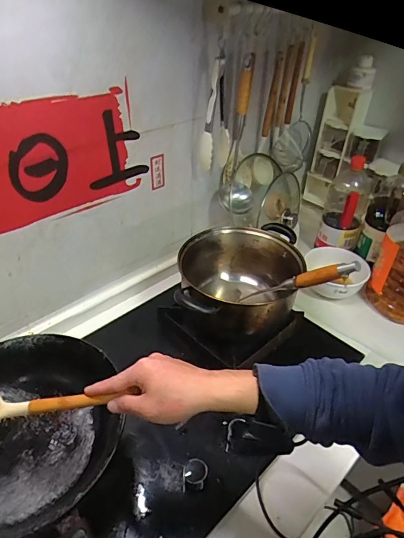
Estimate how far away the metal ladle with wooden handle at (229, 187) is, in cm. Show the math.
Opposite edges: (245, 55), (243, 214)
Real span ≈ 37.3 cm
Apparent span = √((245 − 243)² + (214 − 55)²) = 159 px
Focal length ≈ 370 px
Depth = focal length × real span / apparent span = 370 × 37.3 / 159 = 86.8 cm
